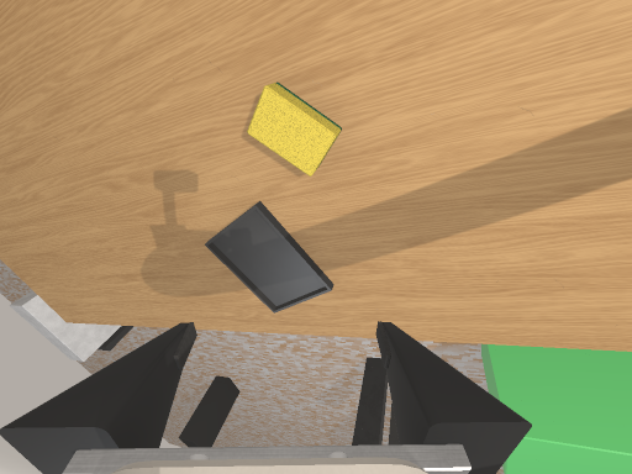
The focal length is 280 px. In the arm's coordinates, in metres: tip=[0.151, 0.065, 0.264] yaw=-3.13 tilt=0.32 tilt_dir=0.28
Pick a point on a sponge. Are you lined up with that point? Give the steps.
Sponge: pixel (293, 128)
Spot straight below the gripper: (371, 145)
Offset right in the picture ≈ -0.085 m
Offset up in the picture ≈ 0.020 m
Picture right, in the arm's axes = (cos(yaw), sin(yaw)) = (cos(-3.13), sin(-3.13)) = (-1.000, -0.012)
Picture up, in the arm's axes = (-sin(yaw), cos(yaw)) = (0.012, -1.000)
Move = offset right × picture right + offset up × picture up = -0.085 × (-1.000, -0.012) + 0.020 × (0.012, -1.000) = (0.085, -0.019) m
Target = tip + move = (0.151, 0.065) + (0.085, -0.019) = (0.236, 0.046) m
Distance to move = √(0.085² + (-0.019)²) = 0.087 m
Lined up (within 0.02 m)? 0.087 ≥ 0.02, so no
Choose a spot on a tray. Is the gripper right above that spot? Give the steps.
Tray: pixel (268, 259)
Spot straight below the gripper: (371, 145)
Offset right in the picture ≈ -0.150 m
Offset up in the picture ≈ -0.209 m
Picture right, in the arm's axes = (cos(yaw), sin(yaw)) = (cos(-3.13), sin(-3.13)) = (-1.000, -0.012)
Picture up, in the arm's axes = (-sin(yaw), cos(yaw)) = (0.012, -1.000)
Move = offset right × picture right + offset up × picture up = -0.150 × (-1.000, -0.012) + (-0.209) × (0.012, -1.000) = (0.147, 0.211) m
Target = tip + move = (0.151, 0.065) + (0.147, 0.211) = (0.298, 0.276) m
Distance to move = √(0.147² + 0.211²) = 0.257 m
Lined up (within 0.02 m)? 0.257 ≥ 0.02, so no
